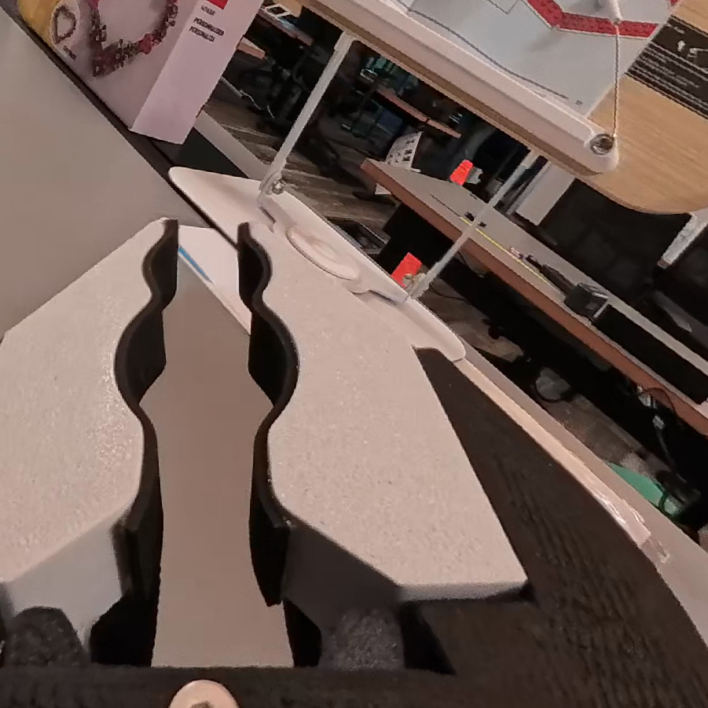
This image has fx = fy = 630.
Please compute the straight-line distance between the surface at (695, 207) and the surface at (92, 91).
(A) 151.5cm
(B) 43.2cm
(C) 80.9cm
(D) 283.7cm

(B) 43.2cm

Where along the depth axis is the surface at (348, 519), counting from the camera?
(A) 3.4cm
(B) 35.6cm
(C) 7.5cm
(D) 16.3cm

(C) 7.5cm

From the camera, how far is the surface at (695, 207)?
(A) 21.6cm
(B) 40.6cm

(B) 40.6cm

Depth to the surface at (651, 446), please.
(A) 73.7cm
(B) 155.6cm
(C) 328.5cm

(B) 155.6cm

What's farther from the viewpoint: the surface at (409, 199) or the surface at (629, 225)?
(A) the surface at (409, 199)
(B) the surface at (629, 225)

(B) the surface at (629, 225)

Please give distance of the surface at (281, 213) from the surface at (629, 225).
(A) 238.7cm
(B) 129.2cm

(A) 238.7cm

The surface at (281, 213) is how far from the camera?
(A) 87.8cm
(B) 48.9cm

(B) 48.9cm

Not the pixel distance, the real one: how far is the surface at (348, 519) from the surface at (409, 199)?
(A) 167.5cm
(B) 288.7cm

(A) 167.5cm

